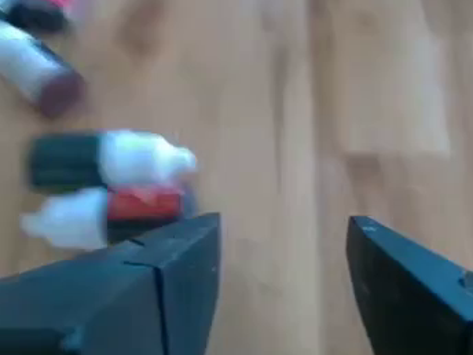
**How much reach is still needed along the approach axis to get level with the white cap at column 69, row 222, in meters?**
0.017 m more.

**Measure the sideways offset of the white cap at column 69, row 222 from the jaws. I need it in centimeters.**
Maybe 6.1 cm to the left.

